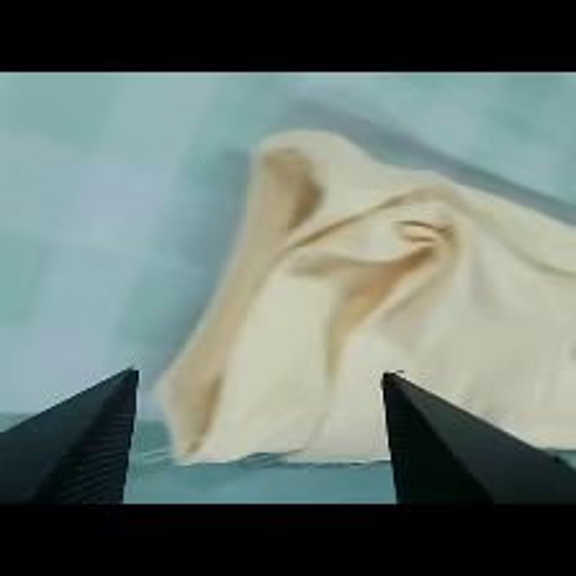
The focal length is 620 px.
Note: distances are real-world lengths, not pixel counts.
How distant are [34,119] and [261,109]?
102mm

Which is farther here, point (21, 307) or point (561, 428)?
point (561, 428)

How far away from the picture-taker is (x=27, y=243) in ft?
0.87

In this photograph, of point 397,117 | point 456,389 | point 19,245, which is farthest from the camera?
point 456,389

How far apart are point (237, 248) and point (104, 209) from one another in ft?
0.21

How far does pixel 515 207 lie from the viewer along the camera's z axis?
38.2 cm

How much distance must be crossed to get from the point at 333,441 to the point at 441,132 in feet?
0.61

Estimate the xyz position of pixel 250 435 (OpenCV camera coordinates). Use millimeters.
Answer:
(-10, 74, 332)

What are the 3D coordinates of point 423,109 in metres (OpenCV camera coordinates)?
(0.083, -0.101, 0.331)

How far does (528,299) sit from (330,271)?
175 millimetres

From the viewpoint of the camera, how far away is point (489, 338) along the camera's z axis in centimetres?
41.6

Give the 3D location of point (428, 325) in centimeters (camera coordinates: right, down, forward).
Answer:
(9.9, 1.7, 38.2)

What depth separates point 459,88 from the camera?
336mm

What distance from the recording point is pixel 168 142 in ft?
0.92

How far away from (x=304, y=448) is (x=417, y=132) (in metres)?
0.19

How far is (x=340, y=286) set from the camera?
338 millimetres

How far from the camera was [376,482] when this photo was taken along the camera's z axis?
412 mm

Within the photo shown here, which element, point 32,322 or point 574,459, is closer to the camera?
point 32,322

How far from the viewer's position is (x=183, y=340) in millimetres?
315

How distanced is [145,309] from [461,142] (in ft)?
0.65

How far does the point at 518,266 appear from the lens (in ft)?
1.33

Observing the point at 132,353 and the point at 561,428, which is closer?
the point at 132,353

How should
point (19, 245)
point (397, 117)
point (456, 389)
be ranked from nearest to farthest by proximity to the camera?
point (19, 245), point (397, 117), point (456, 389)
